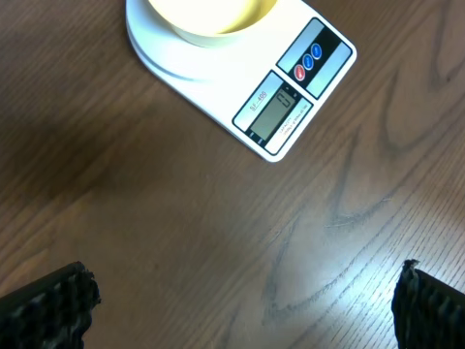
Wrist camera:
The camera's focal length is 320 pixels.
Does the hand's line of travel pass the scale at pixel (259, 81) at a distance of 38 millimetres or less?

yes

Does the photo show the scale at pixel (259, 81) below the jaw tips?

No.

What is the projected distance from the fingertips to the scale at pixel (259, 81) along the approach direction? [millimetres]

The scale at pixel (259, 81) is 245 millimetres ahead.

